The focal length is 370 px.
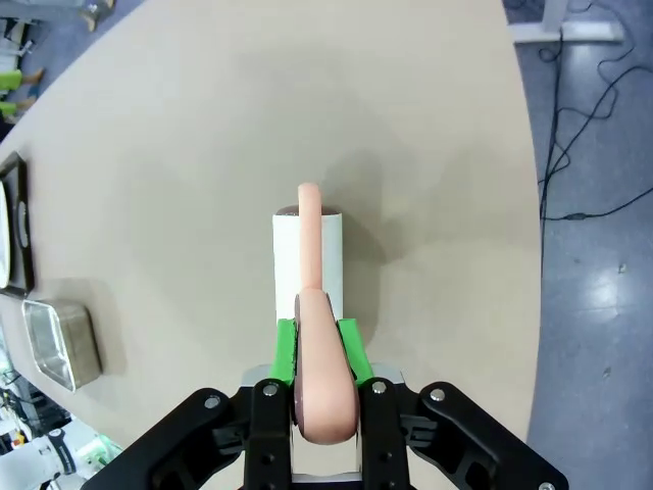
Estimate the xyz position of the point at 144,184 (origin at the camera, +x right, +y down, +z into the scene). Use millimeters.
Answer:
(-189, -69, 344)

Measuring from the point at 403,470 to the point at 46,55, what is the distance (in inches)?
147.86

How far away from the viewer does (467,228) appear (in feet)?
0.713

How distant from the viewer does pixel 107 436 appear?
475 mm

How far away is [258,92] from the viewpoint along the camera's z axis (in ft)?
0.887

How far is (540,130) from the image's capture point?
89.4 centimetres

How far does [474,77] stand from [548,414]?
1.180m

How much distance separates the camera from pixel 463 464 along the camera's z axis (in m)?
0.087

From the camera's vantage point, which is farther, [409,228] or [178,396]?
[178,396]

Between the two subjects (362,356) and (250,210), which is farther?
(250,210)

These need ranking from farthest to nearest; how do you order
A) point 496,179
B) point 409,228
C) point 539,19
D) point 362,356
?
point 539,19 → point 409,228 → point 496,179 → point 362,356

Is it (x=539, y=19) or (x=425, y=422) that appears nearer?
(x=425, y=422)

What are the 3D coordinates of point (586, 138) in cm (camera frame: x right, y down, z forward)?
(73.6, -32.3, 83.9)

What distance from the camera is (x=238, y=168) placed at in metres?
0.287

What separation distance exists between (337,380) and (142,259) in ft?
1.053

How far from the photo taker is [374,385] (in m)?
0.108

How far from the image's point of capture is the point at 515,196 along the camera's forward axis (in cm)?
20.2

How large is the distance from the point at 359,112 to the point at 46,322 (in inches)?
23.44

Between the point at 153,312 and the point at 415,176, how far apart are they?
0.977 ft

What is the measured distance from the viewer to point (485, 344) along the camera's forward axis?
220 mm

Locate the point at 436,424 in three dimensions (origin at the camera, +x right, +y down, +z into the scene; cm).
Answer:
(3.1, 4.9, 9.5)

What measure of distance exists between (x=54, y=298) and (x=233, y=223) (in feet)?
1.427

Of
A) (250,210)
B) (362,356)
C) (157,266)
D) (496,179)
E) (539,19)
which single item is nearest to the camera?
(362,356)
